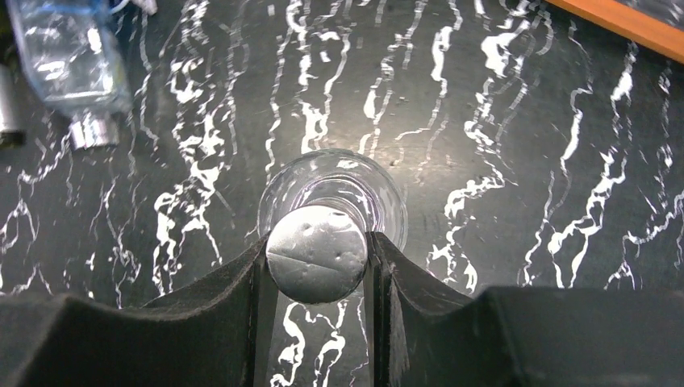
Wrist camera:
Input: If the camera were centred on the bottle located at 72,60 and should pan to centre the silver cap located at 317,247, which pan direction would be an error, right or left?
Output: left
Input: If the image were spun a whole turn in its own plane, would the bottle located at 72,60 lie to the left or right of the silver cap located at 317,247?
Output: left
Input: If rows were numbered upward starting from the bottom edge, which of the bottle located at 72,60 or the silver cap located at 317,247 would be in a higher-numbered row?
Output: the bottle
Input: Which statement about distance from the camera is false: the silver cap located at 317,247 is nearer or the bottle located at 72,60 is nearer?
Output: the bottle is nearer
